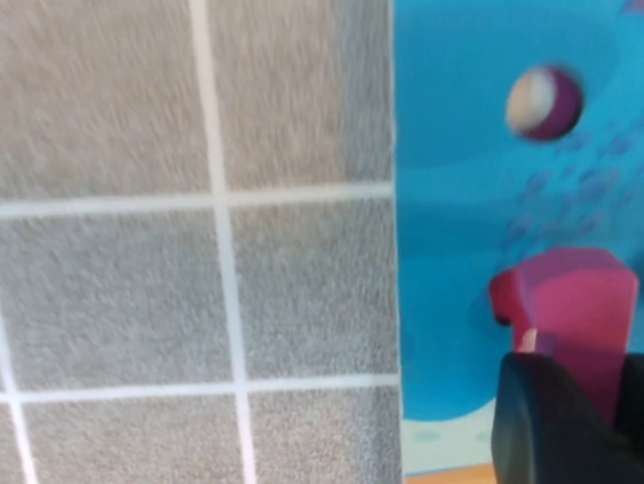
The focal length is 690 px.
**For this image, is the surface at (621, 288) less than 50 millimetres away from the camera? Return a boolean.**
False

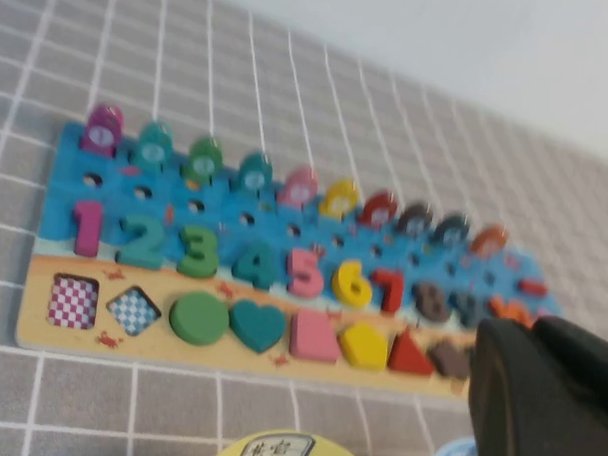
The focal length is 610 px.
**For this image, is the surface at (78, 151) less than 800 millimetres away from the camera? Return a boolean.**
True

